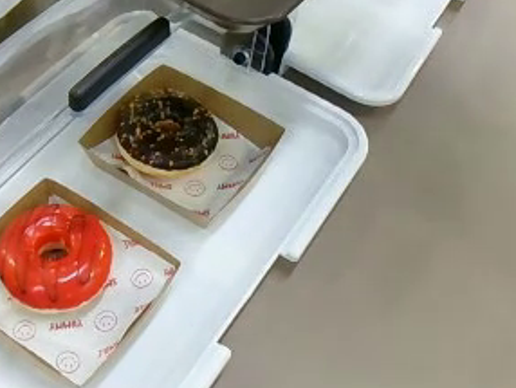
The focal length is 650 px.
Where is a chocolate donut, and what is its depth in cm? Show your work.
Location: (166, 132)
Edge pixels: (118, 141), (216, 122)
Span in the image = √((216 - 118)² + (141 - 122)²) = 100 px
Actual span ≈ 9.3 cm
Distance = focal length · actual span / span in the image = 650 · 9.3 / 100 = 60.5 cm
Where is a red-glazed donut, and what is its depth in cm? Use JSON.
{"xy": [53, 253], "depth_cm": 49.7}
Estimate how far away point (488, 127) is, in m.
0.69
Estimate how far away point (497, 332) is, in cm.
55.4
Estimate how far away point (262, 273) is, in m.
0.53
